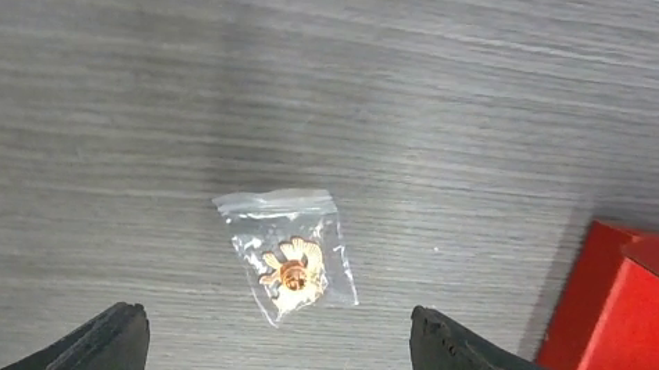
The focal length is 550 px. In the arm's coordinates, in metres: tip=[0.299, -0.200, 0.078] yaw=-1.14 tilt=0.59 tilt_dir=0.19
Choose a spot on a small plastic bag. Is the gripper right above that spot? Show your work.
Small plastic bag: at (286, 230)
Going straight down, the gripper lands at: (252, 251)
Offset right in the picture ~ 0.013 m
Offset up in the picture ~ 0.007 m
Picture right, in the arm's axes = (cos(yaw), sin(yaw)) = (cos(-1.14), sin(-1.14)) = (0.418, -0.909)
Picture up, in the arm's axes = (-sin(yaw), cos(yaw)) = (0.909, 0.418)
Move = offset right * picture right + offset up * picture up = 0.013 * (0.418, -0.909) + 0.007 * (0.909, 0.418) = (0.012, -0.009) m
Goal = tip + move = (0.299, -0.200) + (0.012, -0.009) = (0.311, -0.209) m
Distance to move = sqrt(0.012**2 + (-0.009)**2) = 0.015 m
Lined up (within 0.02 m)? 0.015 < 0.02, so yes
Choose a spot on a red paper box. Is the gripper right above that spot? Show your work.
Red paper box: at (641, 326)
Going straight down, the gripper lands at: (252, 251)
Offset right in the picture ~ 0.179 m
Offset up in the picture ~ -0.044 m
Picture right, in the arm's axes = (cos(yaw), sin(yaw)) = (cos(-1.14), sin(-1.14)) = (0.418, -0.909)
Picture up, in the arm's axes = (-sin(yaw), cos(yaw)) = (0.909, 0.418)
Move = offset right * picture right + offset up * picture up = 0.179 * (0.418, -0.909) + (-0.044) * (0.909, 0.418) = (0.035, -0.181) m
Goal = tip + move = (0.299, -0.200) + (0.035, -0.181) = (0.334, -0.381) m
Distance to move = sqrt(0.035**2 + (-0.181)**2) = 0.184 m
Lined up (within 0.02 m)? 0.184 >= 0.02, so no
